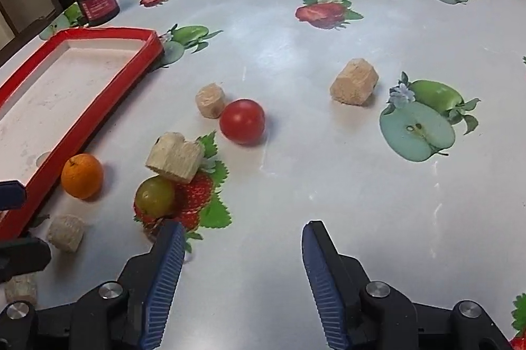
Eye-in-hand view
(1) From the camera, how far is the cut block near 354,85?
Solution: 22.5 centimeters.
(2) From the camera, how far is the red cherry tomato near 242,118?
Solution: 22.2 centimeters.
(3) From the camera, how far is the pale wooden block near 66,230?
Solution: 19.6 centimeters.
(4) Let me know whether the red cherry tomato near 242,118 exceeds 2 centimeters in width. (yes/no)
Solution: Yes.
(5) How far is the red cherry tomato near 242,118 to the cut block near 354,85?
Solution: 8.5 centimeters.
